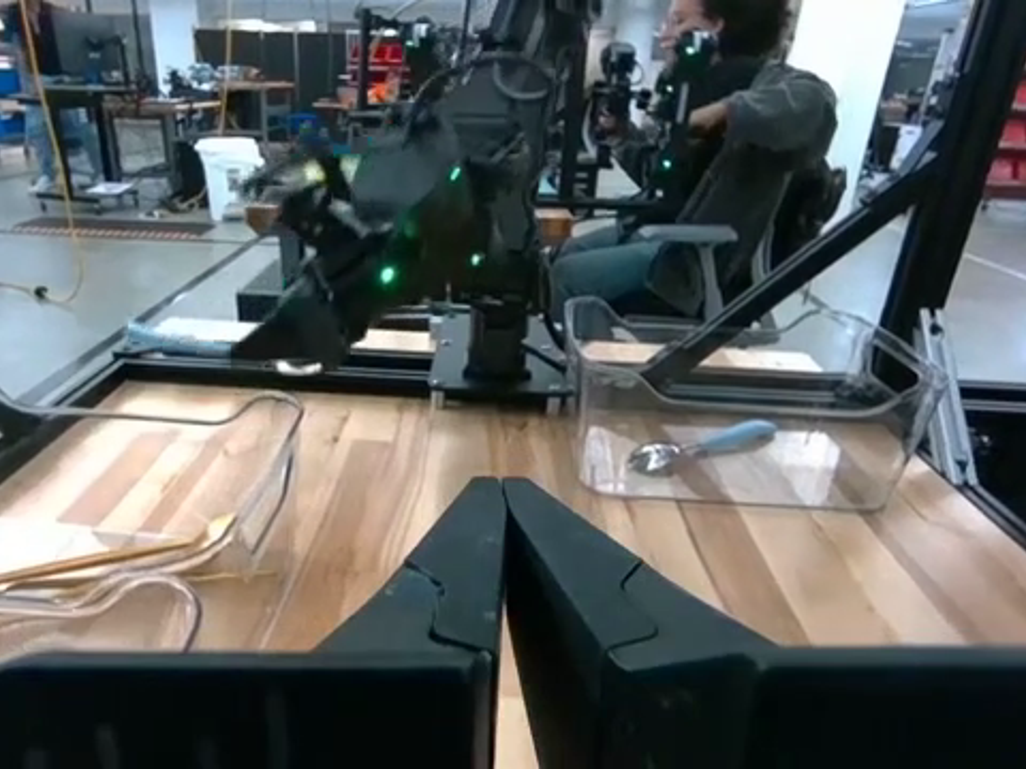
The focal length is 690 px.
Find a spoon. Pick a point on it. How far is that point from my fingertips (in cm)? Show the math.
Where the fingertips would meet: at (504, 511), depth: about 11.0 cm
Spoon: at (657, 458), depth: about 51.1 cm
Ahead = object depth - fingertip depth = 51.1 - 11.0 = 40.1 cm
Right of the fingertips: about 15.0 cm
Down from the fingertips: about 3.1 cm
Distance = sqrt(ahead^2 + right^2 + down^2) = sqrt(40.1^2 + 15.0^2 + 3.1^2) = 42.9 cm
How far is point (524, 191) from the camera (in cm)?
52.3
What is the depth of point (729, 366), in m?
0.656
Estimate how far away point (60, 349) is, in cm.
293.8
